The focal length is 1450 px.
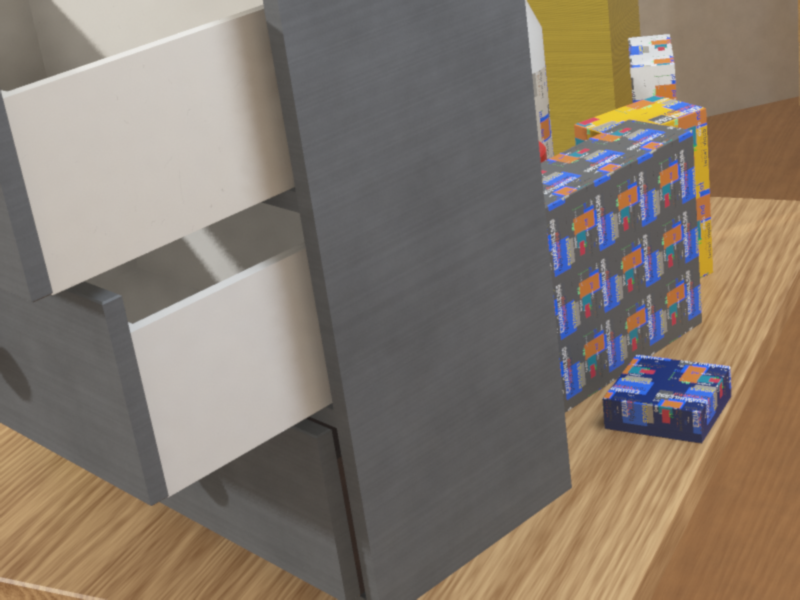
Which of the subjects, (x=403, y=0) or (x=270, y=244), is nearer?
(x=403, y=0)

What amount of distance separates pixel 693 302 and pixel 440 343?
38.2 centimetres

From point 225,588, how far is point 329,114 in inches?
13.88

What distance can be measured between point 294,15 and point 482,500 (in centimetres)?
36.0

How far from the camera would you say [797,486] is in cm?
240.7

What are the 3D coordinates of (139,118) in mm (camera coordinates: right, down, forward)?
(-130, -90, 723)

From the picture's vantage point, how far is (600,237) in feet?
3.586

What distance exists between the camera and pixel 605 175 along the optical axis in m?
1.081

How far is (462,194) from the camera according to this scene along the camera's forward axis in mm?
872

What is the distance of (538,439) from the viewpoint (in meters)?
0.979

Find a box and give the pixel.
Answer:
(667, 398)

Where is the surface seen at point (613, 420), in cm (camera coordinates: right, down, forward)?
(15.8, 8.9, 107.6)

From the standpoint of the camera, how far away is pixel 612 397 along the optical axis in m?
1.071

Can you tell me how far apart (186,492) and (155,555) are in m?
0.049

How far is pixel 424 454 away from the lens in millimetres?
900

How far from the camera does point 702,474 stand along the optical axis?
40.76 inches

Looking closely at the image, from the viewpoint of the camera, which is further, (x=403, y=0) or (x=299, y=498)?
(x=299, y=498)
